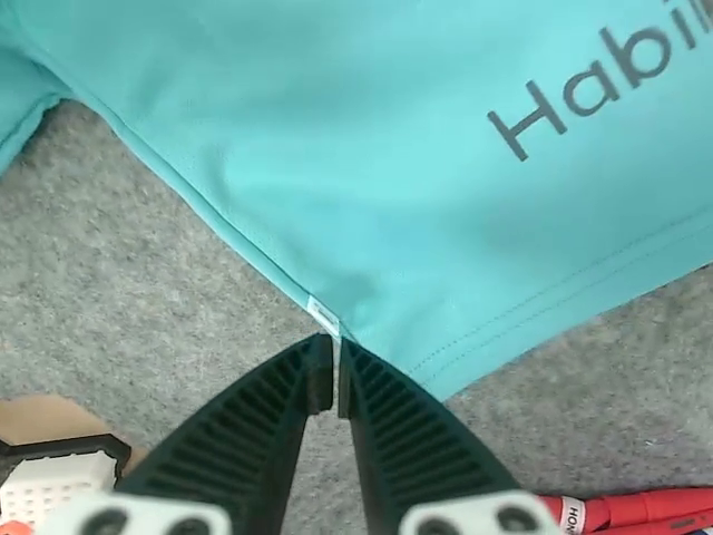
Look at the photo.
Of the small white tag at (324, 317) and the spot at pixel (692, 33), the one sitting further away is the small white tag at (324, 317).
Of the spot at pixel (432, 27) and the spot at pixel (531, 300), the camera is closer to the spot at pixel (432, 27).
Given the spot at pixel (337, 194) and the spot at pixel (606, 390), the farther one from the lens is the spot at pixel (606, 390).
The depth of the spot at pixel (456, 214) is 177 mm.
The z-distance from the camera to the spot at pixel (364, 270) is 189 mm.
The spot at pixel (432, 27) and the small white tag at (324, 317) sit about 108 mm from each other.
